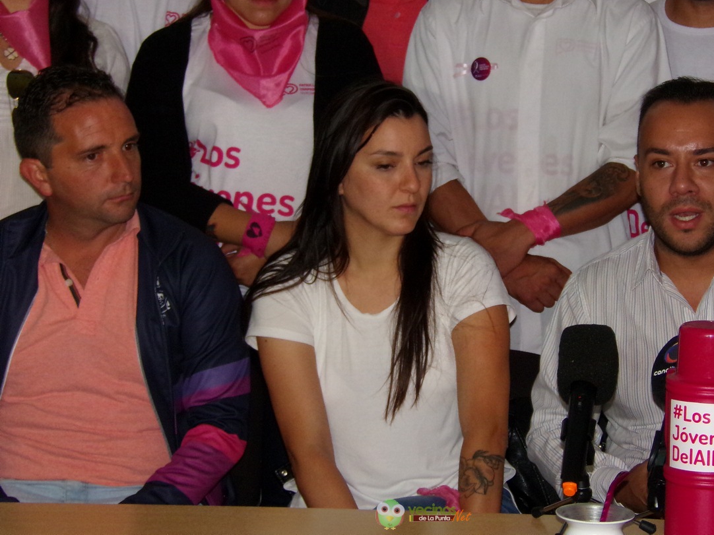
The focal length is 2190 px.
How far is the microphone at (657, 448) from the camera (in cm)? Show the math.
Edges: (670, 339), (654, 515)
Real size across the line of sight: about 22.7 cm
Size in pixels = sqrt((670 - 654)^2 + (515 - 339)^2) = 177 px
Depth = focal length * real size / size in pixels = 2190 * 22.7 / 177 = 280.9 cm
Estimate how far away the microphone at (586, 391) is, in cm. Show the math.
Edges: (591, 324), (577, 501)
Real size across the line of sight: about 22.6 cm
Size in pixels = sqrt((591 - 577)^2 + (501 - 324)^2) = 178 px
Depth = focal length * real size / size in pixels = 2190 * 22.6 / 178 = 278.1 cm
